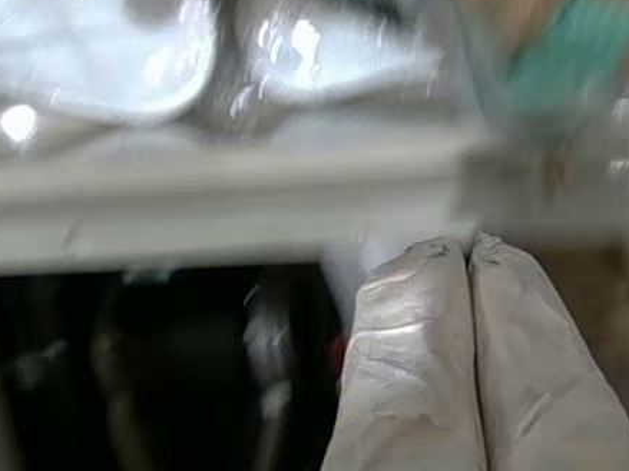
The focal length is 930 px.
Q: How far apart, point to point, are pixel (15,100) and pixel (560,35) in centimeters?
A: 32.6 cm.
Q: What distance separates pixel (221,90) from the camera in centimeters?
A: 50.9 cm.
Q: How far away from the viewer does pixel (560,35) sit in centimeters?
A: 35.3 cm.
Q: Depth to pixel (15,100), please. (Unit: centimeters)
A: 54.7 cm.
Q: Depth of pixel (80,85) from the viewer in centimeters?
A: 53.0 cm.
